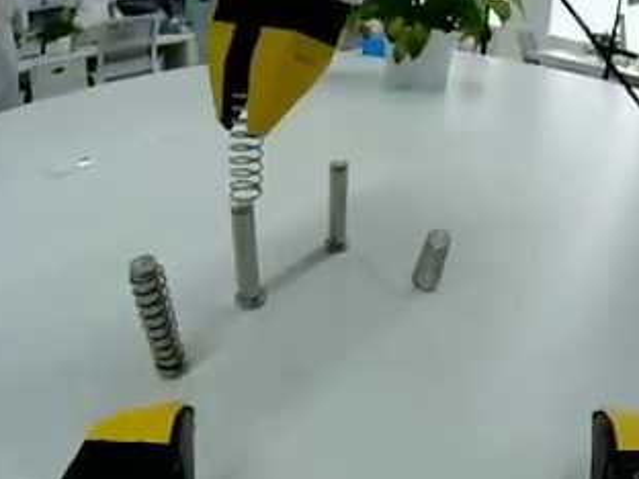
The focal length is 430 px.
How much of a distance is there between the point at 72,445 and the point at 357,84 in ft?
2.758

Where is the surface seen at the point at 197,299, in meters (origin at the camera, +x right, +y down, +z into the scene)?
(-0.070, 0.034, 0.239)

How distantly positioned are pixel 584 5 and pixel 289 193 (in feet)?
17.165

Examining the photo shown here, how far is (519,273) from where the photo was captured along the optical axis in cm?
25.5

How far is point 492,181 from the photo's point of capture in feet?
1.283

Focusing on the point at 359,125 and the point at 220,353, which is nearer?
the point at 220,353

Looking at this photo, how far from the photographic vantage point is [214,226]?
12.37 inches

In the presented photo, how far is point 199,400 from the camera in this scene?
17.6 cm

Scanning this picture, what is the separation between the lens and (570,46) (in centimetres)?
376.0

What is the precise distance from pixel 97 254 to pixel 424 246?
0.742ft

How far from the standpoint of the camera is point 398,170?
41.4cm

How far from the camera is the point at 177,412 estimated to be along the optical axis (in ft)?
0.336

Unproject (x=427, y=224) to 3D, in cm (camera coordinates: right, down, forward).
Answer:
(8.0, -1.1, 31.6)

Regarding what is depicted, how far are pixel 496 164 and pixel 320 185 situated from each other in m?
0.198

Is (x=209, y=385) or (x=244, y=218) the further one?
(x=244, y=218)

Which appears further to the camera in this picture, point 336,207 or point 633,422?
point 336,207

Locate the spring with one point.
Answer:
[244, 166]

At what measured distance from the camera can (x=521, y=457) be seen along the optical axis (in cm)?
14.1
